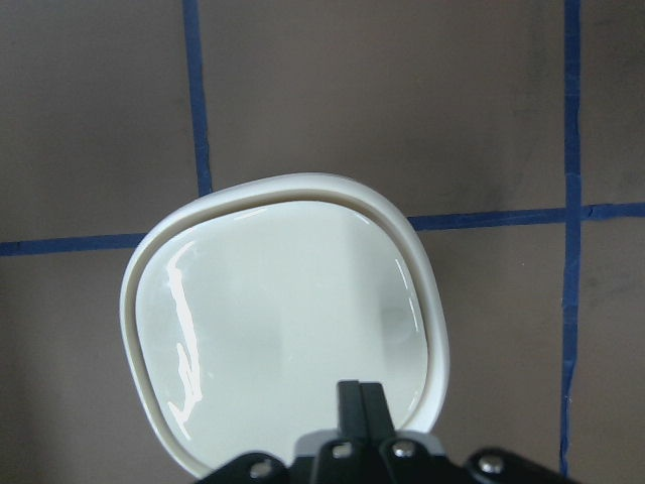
viewer distance to the spot at (563, 28) (metres): 0.287
the spot at (615, 258) → the spot at (538, 402) length (metres): 0.111
measured depth of the spot at (40, 165) (metres): 0.314
distance camera to the spot at (615, 258) (metres): 0.307
camera-to-spot at (476, 354) distance (metres): 0.321
the spot at (538, 402) depth from viewpoint (metres): 0.324
